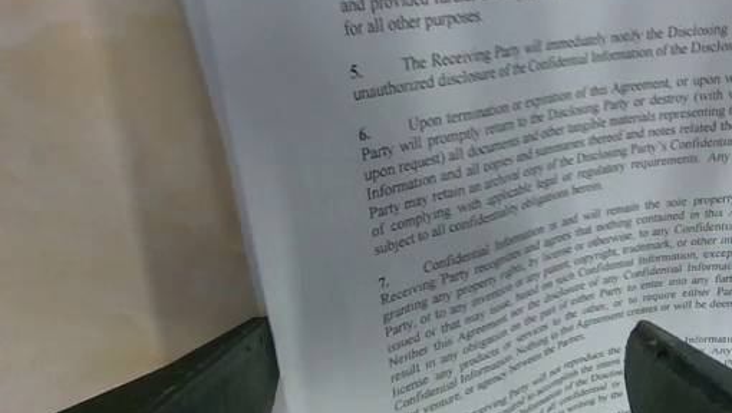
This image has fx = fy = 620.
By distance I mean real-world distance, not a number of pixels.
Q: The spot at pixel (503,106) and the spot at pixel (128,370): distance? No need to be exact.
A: 0.11 m
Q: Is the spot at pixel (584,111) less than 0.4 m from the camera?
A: yep
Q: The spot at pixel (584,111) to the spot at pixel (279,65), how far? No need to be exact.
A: 0.08 m
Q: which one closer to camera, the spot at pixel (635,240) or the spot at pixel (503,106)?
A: the spot at pixel (503,106)
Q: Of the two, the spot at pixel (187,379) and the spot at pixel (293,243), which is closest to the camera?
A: the spot at pixel (187,379)
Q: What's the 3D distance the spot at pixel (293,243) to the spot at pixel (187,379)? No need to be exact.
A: 0.05 m
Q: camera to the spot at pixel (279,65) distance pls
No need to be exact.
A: 0.14 m
